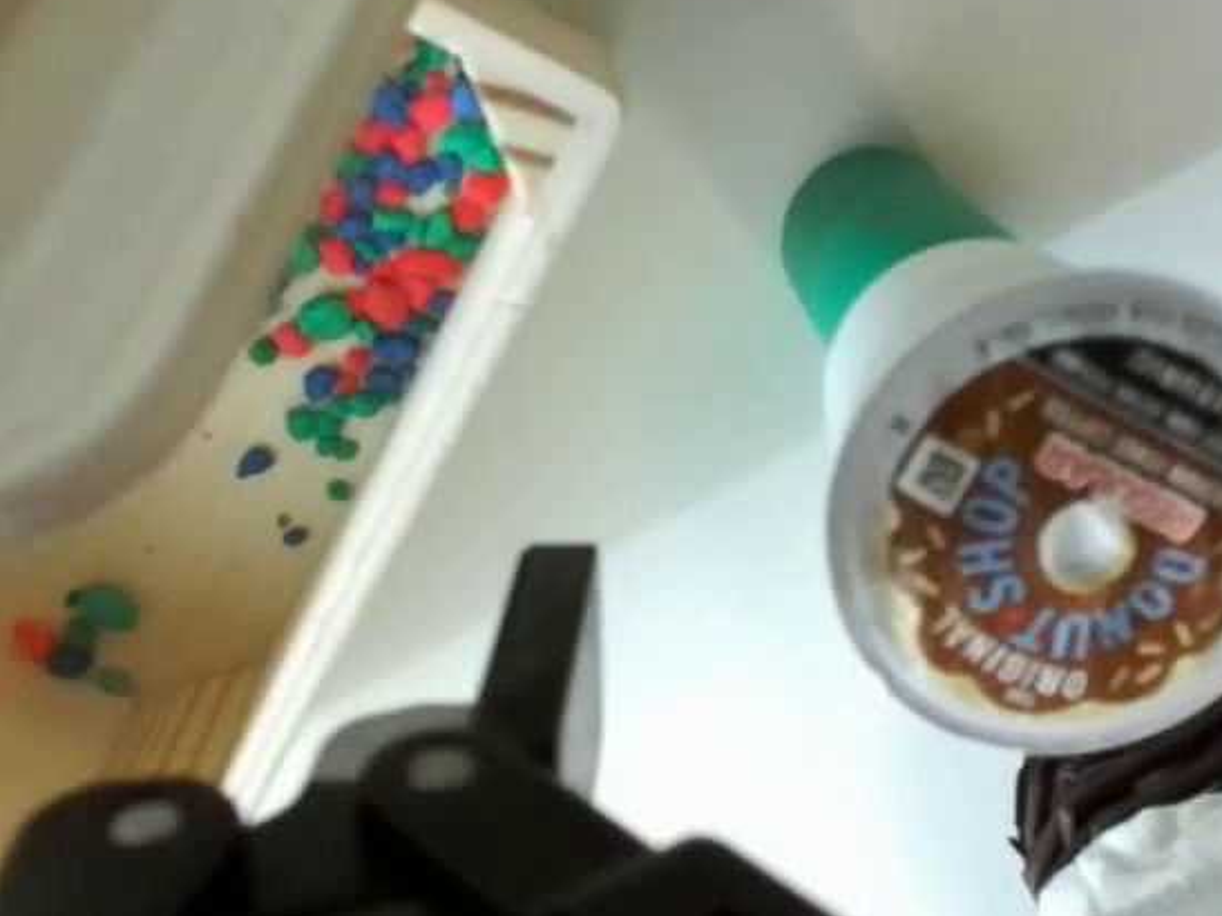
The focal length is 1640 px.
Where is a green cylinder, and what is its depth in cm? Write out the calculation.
Location: (876, 208)
Opposite edges: (787, 272), (945, 183)
Apparent size = sqrt((945 - 787)^2 + (272 - 183)^2) = 181 px
True size: about 2.6 cm
Depth = focal length * true size / apparent size = 1640 * 2.6 / 181 = 23.6 cm
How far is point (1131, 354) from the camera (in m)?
0.160
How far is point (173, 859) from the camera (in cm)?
10.3
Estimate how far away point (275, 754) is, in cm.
22.0
